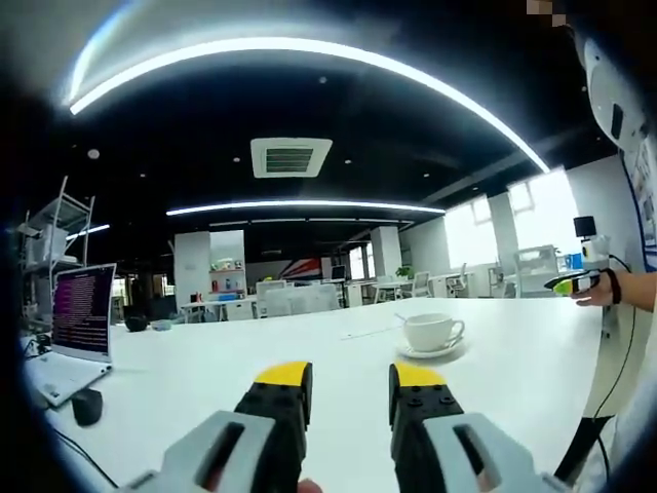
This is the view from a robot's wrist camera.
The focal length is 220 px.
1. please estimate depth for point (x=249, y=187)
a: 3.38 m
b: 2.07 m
a
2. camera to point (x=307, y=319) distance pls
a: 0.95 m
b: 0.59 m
a
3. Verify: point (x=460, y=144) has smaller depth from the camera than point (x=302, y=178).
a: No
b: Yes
b
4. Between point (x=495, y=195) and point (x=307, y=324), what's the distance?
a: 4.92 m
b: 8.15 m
a
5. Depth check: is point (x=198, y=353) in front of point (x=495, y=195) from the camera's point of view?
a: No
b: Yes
b
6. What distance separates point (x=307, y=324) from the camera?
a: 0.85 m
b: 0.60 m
a
